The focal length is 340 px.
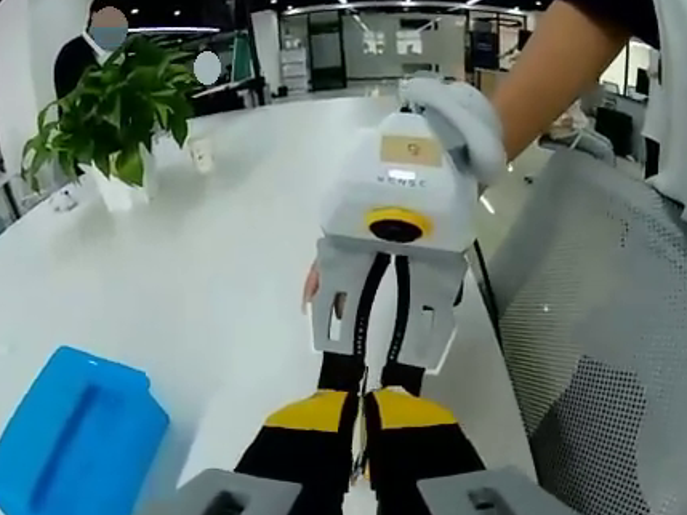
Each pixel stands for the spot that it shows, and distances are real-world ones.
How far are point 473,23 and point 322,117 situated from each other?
573.3 centimetres

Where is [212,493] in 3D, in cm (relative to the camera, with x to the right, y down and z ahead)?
(-2.6, 4.6, 5.0)

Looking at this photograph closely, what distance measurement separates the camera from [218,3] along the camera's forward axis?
4.128 ft

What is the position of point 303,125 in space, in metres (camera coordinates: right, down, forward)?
(-0.133, -0.429, 1.038)

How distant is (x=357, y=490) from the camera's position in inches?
6.94

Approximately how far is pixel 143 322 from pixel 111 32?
54.19 inches

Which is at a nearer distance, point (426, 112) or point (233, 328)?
point (426, 112)

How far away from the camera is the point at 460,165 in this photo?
5.34 inches

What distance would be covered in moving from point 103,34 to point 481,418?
5.319 feet

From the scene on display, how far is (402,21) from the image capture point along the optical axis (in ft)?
16.246

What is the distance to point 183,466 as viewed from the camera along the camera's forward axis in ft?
0.619

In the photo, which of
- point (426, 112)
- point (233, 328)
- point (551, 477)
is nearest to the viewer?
point (426, 112)

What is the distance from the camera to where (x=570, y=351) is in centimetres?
22.5

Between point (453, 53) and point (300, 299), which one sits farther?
point (453, 53)

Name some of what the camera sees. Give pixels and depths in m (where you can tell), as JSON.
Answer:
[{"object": "mesh chair", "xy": [639, 383]}, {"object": "potted plant", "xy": [120, 120], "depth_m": 0.410}]

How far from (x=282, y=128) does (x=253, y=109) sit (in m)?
0.627

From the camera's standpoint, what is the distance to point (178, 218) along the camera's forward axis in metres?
0.526

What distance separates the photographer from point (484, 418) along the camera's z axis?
0.208m
